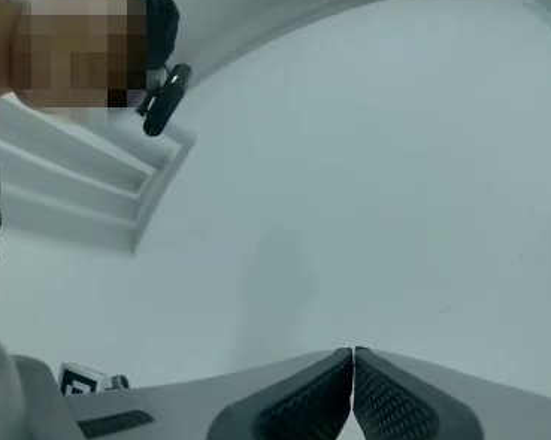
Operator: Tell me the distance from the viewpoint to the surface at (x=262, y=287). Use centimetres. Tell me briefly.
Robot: 73 centimeters or so.
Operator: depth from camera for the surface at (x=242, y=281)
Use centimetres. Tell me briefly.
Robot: About 77 centimeters from the camera.
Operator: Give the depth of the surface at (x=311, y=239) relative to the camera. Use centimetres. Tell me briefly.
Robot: About 68 centimeters from the camera.
